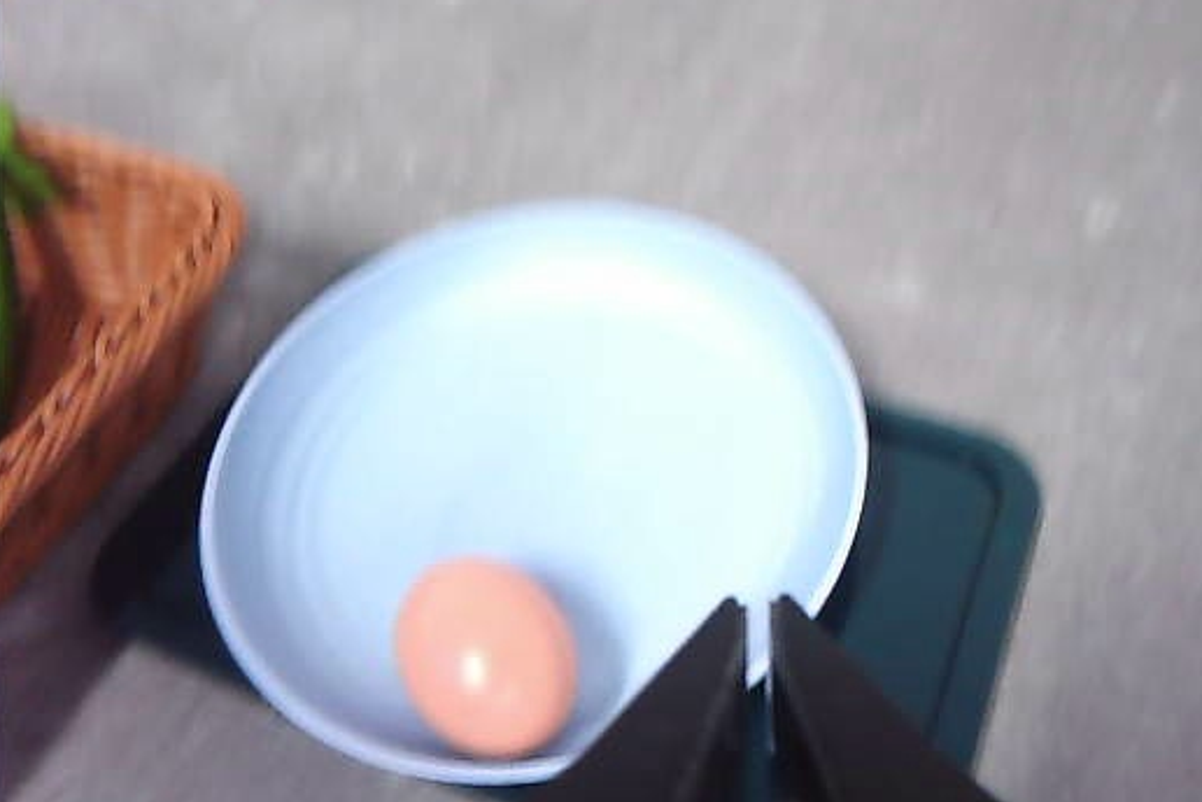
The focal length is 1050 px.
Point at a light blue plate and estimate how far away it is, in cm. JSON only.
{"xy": [597, 395], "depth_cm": 36.4}
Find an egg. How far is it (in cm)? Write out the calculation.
Location: (483, 639)
Endpoints: (485, 558), (485, 756)
Apparent size = 756 − 558 = 198 px
Actual size ≈ 5.0 cm
Distance from the camera = focal length × actual size / apparent size = 1050 × 5.0 / 198 = 26.5 cm
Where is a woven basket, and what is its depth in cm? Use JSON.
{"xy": [119, 266], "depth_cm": 38.1}
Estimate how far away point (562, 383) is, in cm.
36.7
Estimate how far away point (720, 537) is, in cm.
33.0
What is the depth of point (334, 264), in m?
0.418
